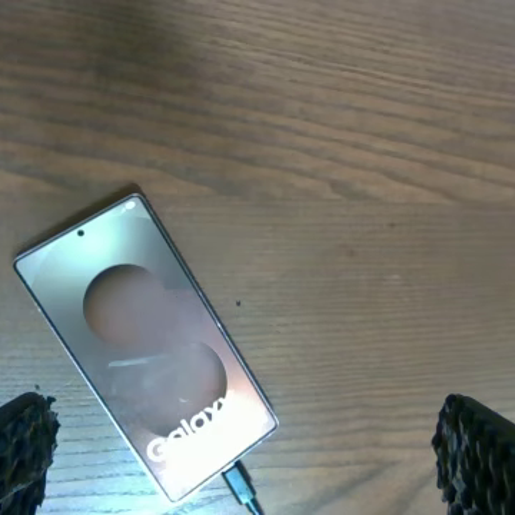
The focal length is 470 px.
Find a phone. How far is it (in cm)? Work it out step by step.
Position in the image: (108, 279)
Endpoints: (75, 224), (225, 468)
Apparent size = √((225 − 75)² + (468 − 224)²) = 286 px
True size ≈ 16.4 cm
Depth = focal length × true size ÷ apparent size = 470 × 16.4 ÷ 286 = 27.0 cm
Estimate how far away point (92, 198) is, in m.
0.264
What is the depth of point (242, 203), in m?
0.293
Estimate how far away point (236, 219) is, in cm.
29.2
